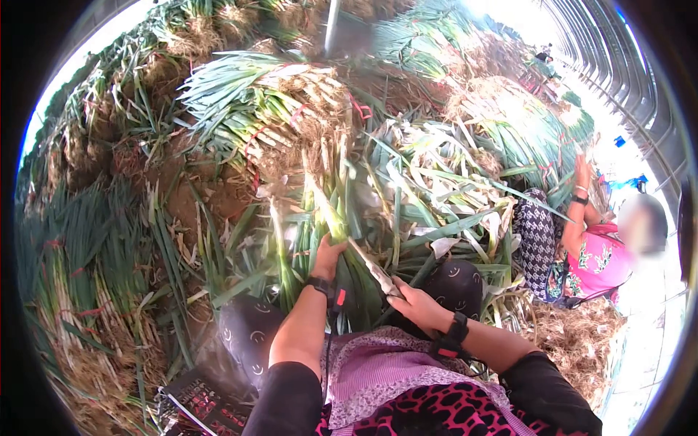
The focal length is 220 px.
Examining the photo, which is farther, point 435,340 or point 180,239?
point 180,239

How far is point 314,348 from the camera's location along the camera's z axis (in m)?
0.338

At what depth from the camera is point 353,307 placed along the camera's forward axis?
0.521m

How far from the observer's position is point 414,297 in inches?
15.94

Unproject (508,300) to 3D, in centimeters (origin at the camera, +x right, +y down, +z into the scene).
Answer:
(80.5, 36.3, 94.9)

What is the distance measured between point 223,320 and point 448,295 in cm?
45.0

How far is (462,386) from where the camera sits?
233 millimetres

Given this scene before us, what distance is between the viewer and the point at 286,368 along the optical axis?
0.877 feet

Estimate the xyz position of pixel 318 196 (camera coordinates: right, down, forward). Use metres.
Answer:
(-0.112, -0.102, 0.642)

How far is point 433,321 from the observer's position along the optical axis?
368 millimetres

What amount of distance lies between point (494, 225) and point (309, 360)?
599 mm

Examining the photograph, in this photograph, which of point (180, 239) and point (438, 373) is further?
point (180, 239)

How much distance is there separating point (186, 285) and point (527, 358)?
1054 millimetres

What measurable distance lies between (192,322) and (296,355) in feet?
2.144

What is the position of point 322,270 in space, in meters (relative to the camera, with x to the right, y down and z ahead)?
(-0.075, 0.086, 0.483)

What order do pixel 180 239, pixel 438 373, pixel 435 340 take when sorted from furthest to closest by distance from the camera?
1. pixel 180 239
2. pixel 435 340
3. pixel 438 373

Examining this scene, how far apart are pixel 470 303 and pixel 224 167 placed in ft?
3.560

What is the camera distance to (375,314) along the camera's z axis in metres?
0.524

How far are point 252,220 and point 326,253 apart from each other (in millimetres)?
458

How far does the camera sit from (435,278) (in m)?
0.484

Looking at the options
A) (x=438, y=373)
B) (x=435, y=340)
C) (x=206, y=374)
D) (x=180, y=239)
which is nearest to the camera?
(x=438, y=373)

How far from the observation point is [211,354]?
624 millimetres
